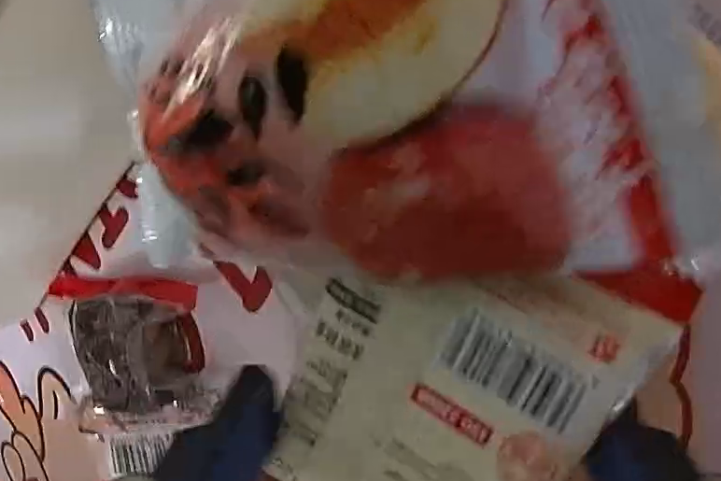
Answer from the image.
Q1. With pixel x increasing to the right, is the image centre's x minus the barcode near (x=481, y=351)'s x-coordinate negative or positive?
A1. negative

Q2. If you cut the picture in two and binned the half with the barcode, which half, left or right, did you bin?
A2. right

